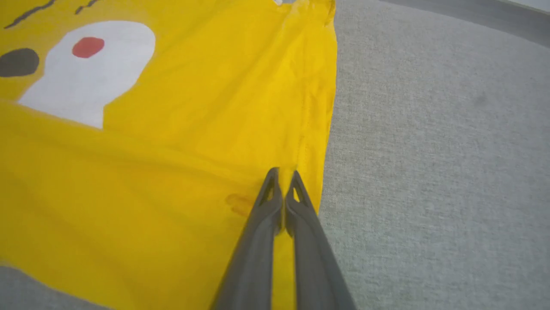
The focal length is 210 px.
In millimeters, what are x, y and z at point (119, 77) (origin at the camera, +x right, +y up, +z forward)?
(-107, 53, 143)

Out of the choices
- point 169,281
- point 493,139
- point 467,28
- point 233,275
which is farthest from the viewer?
point 467,28

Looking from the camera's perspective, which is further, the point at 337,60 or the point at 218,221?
the point at 337,60

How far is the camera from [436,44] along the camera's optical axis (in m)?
0.19

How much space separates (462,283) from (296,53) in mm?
179

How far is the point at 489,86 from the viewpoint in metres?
0.17

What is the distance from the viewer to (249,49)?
0.16 meters

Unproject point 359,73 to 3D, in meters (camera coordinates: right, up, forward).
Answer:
(0.066, 0.062, 0.164)

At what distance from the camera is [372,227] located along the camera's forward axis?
0.400 ft

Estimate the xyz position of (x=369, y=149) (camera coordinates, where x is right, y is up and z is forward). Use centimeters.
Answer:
(6.2, 0.3, 13.9)

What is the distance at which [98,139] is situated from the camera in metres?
0.12

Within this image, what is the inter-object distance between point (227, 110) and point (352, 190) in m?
0.09

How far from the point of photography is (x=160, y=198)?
116 millimetres

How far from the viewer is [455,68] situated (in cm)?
17.8

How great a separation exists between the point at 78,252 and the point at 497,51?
368 mm

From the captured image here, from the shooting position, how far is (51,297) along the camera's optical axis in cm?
9.8

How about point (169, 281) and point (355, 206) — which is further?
point (355, 206)

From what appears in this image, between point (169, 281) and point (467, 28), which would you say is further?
point (467, 28)

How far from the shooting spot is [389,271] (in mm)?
115

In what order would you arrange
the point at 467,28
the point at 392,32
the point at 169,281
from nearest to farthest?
the point at 169,281, the point at 392,32, the point at 467,28

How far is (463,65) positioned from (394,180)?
0.14m

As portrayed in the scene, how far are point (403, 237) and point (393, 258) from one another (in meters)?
0.01

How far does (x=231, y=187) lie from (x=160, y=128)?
5.9cm
